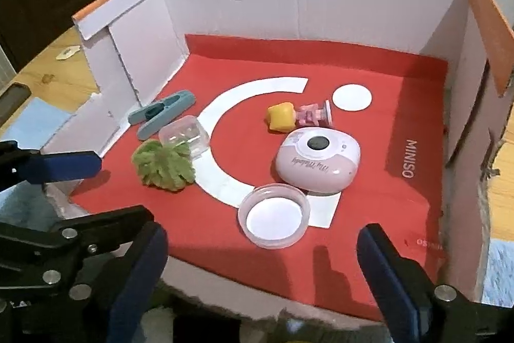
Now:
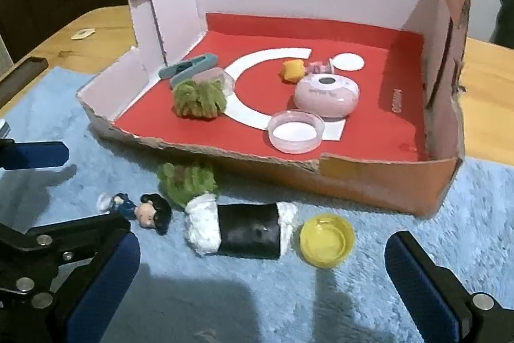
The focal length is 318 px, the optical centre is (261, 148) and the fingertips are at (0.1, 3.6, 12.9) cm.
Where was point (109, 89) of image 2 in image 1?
[72, 146]
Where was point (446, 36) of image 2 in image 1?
[479, 83]
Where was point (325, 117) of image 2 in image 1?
[314, 192]
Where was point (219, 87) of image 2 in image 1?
[184, 151]
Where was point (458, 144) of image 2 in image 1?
[481, 262]
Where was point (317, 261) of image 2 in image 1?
out of view
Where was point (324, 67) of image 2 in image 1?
[319, 113]
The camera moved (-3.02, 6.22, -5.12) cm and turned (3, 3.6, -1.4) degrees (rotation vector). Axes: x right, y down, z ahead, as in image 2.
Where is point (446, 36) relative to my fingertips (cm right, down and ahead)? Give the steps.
In image 1: (479, 83)
Lens distortion: too large to triangulate
Depth ≈ 20.9 cm
Right of the camera ≈ 14.6 cm
Down from the camera ≈ -8.8 cm
From the fingertips = (right, down, depth) - fingertips = (14.6, -8.8, 20.9) - (0.1, 3.6, 12.9) = (14.5, -12.4, 8.0) cm
Between the fingers? no
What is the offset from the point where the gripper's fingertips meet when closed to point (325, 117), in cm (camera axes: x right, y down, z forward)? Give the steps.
In image 1: (314, 192)
Lens distortion: small
Corrected for the turn = (314, 192) rotated by (-3, -3.6, 1.4) degrees = (293, 210)
Parallax in y = 210 - 117 = 93 px
Pixels from centre = 210 - 148 = 62 px
Depth = (focal length × move down - pixels from centre × move ahead) / parallax = (318 × 6.22 - 62 × (-5.12)) / 93 = (1977.96 - (-317.44)) / 93 = 2295.4 / 93 = 24.7 cm
Right of the camera = (x - centre x) × depth / focal length = (325 - 261) × 24.7 / 318 = 5.0 cm
Down from the camera = (y - centre y) × depth / focal length = (117 - 148) × 24.7 / 318 = -2.4 cm
From the fingertips = (right, down, depth) - fingertips = (5.0, -2.4, 24.7) - (0.1, 3.6, 12.9) = (4.9, -6.0, 11.8) cm
Between the fingers? no
